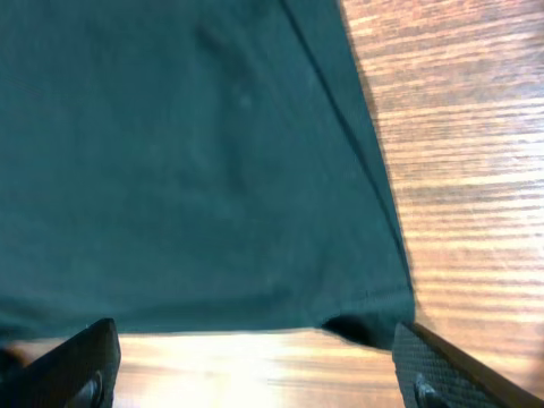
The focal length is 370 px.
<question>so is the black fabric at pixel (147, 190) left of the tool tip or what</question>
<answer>yes</answer>
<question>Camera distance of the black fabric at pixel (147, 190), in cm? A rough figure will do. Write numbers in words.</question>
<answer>nineteen centimetres</answer>
